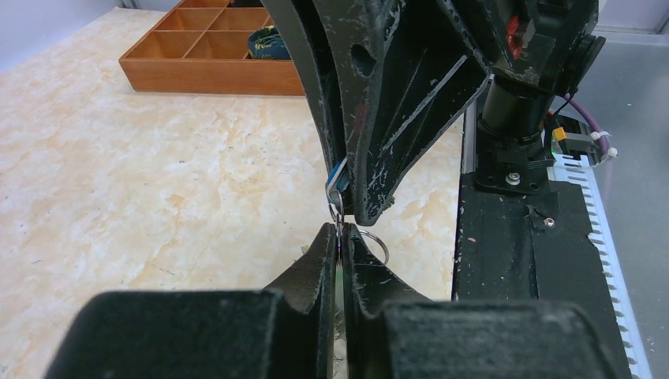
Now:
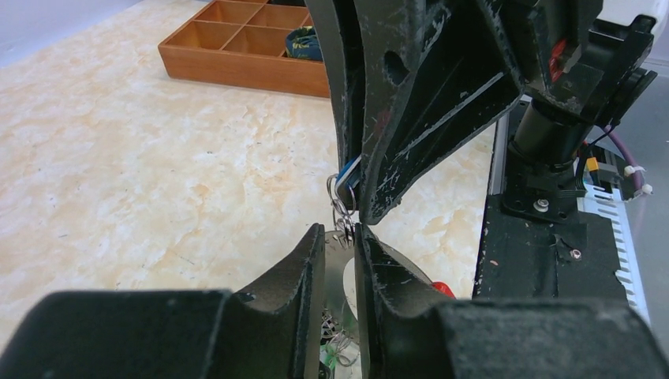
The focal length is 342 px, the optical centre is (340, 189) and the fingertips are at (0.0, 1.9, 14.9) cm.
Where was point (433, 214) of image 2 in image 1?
[409, 199]
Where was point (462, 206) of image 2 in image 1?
[437, 188]
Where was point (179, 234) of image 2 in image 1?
[157, 247]
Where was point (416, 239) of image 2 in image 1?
[394, 225]
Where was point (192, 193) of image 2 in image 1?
[167, 204]
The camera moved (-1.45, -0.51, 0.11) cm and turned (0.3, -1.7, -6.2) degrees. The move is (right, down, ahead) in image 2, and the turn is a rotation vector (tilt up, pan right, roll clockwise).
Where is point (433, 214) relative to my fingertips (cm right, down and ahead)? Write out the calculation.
Same point in image 1: (409, 199)
Lens distortion: small
Corrected for the turn = (409, 199) rotated by (-0.3, 1.7, 6.2) degrees = (418, 209)
Disparity in x = 418 - 433 = -15 px
Pixels from centre = 418 - 340 = 78 px
Depth = (focal length × move right - pixels from centre × move ahead) / disparity = (342 × (-1.45) - 78 × 0.11) / (-15) = (-495.9 - 8.58) / (-15) = -504.48 / (-15) = 33.6 cm
Right of the camera = (x - centre x) × depth / focal length = (433 - 340) × 33.6 / 342 = 9.1 cm
Down from the camera = (y - centre y) × depth / focal length = (214 - 189) × 33.6 / 342 = 2.5 cm
Offset = (right, down, depth) - fingertips = (9.1, 2.5, 33.6) - (0.0, 1.9, 14.9) = (9.1, 0.6, 18.7) cm
Between the fingers? no
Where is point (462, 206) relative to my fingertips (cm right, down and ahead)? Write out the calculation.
Same point in image 1: (437, 188)
Lens distortion: small
Corrected for the turn = (437, 188) rotated by (-0.3, 1.7, 6.2) degrees = (447, 201)
Disparity in x = 447 - 462 = -15 px
Pixels from centre = 447 - 340 = 107 px
Depth = (focal length × move right - pixels from centre × move ahead) / disparity = (342 × (-1.45) - 107 × 0.11) / (-15) = (-495.9 - 11.77) / (-15) = -507.67 / (-15) = 33.8 cm
Right of the camera = (x - centre x) × depth / focal length = (462 - 340) × 33.8 / 342 = 12.1 cm
Down from the camera = (y - centre y) × depth / focal length = (206 - 189) × 33.8 / 342 = 1.7 cm
Offset = (right, down, depth) - fingertips = (12.1, 1.7, 33.8) - (0.0, 1.9, 14.9) = (12.1, -0.2, 18.9) cm
Between the fingers? no
